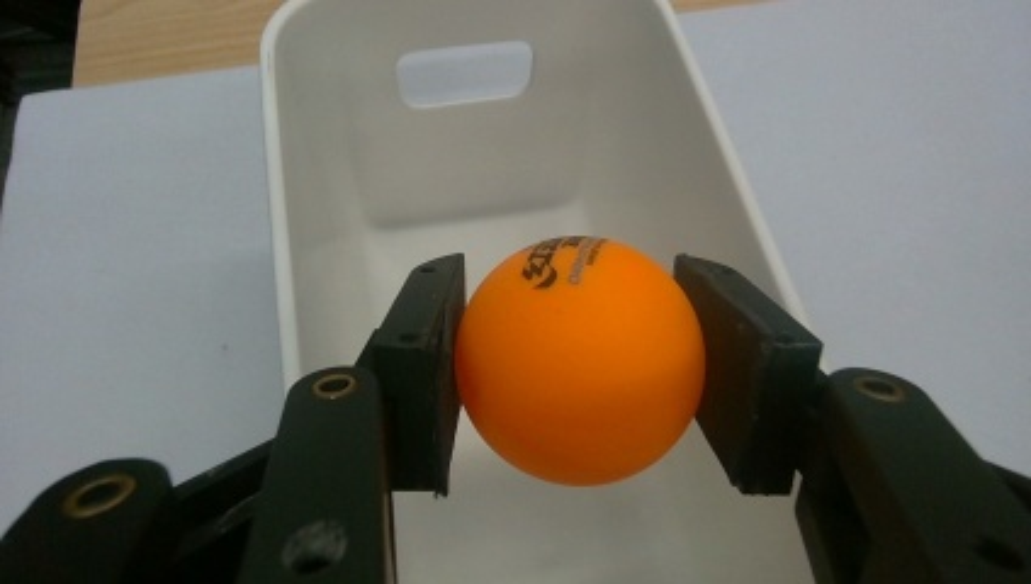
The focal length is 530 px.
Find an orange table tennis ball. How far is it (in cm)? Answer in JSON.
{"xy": [582, 349], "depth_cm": 7.7}
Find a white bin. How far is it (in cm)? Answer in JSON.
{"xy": [487, 125], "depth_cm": 17.8}
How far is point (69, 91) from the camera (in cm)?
23.2
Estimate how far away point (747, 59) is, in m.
0.261
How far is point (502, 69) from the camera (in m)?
0.253
